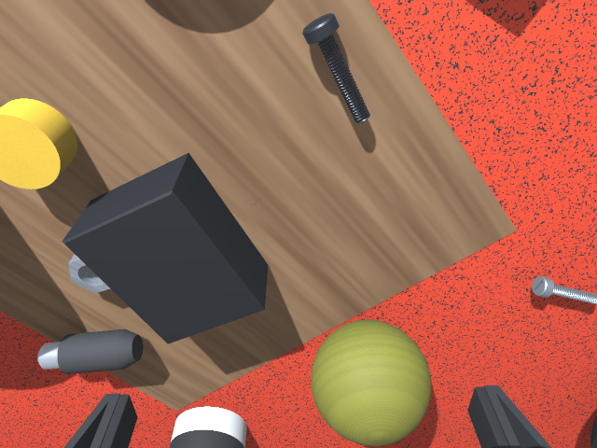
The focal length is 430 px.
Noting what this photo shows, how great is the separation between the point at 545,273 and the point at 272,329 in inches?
5.41

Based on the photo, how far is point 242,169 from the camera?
0.174 m

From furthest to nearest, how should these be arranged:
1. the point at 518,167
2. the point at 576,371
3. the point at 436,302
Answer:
the point at 576,371, the point at 436,302, the point at 518,167

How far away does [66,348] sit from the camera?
0.707ft

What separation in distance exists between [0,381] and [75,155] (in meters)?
0.171

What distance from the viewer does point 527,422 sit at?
0.101m

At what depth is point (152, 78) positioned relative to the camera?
0.152 m

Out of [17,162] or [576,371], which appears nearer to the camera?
[17,162]

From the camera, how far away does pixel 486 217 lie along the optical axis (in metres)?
0.189

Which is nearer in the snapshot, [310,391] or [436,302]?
[436,302]

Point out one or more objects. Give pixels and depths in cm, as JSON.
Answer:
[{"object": "bolt", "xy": [337, 63], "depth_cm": 14.2}, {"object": "plug", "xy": [92, 352], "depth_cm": 21.3}, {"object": "box", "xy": [172, 251], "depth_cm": 16.0}, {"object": "ball", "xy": [371, 383], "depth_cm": 18.2}, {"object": "cap", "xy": [34, 144], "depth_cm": 15.0}]

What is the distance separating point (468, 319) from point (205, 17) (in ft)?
0.616

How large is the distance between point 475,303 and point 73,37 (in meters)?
0.208

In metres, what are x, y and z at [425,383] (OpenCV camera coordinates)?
(0.056, 0.070, 0.191)

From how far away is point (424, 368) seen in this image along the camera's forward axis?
0.195 meters

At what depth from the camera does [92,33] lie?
0.471 feet

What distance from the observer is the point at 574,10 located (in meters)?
0.141

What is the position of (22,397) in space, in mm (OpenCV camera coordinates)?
(-168, 105, 264)
